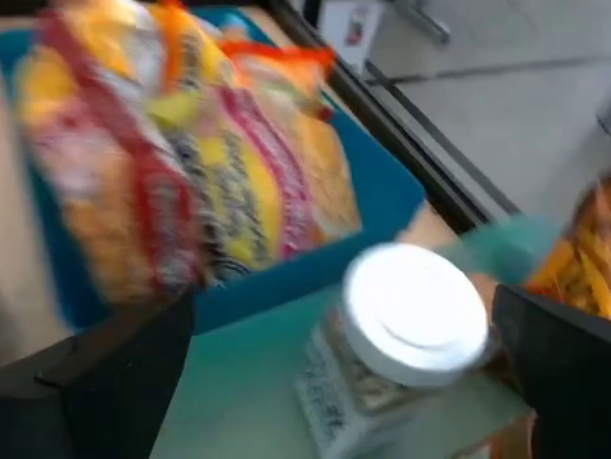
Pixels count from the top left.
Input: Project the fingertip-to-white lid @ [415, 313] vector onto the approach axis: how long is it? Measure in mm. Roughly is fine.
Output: 13 millimetres.
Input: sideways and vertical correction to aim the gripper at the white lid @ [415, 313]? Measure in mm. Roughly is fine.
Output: Right 23 millimetres, then down 11 millimetres.
